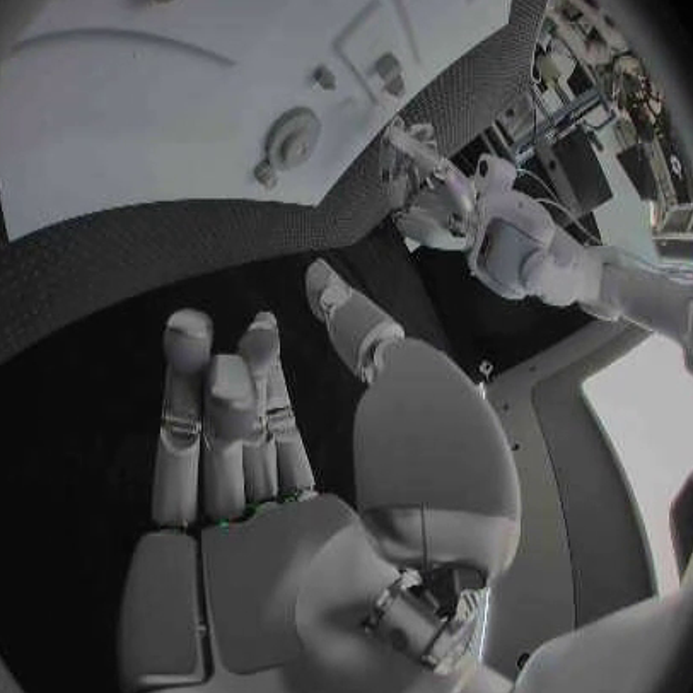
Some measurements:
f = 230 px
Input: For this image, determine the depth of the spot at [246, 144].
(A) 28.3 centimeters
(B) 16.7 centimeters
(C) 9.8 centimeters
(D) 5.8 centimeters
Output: B
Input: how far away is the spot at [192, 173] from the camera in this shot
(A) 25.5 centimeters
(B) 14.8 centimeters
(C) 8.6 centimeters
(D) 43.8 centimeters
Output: B
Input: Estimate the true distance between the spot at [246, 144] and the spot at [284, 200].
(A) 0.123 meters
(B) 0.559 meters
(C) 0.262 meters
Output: A
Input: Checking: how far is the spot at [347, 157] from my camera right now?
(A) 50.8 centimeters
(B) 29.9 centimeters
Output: B
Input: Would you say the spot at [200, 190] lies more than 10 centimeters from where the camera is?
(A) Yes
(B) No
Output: A
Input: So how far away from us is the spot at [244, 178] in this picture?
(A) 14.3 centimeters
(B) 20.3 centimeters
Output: B
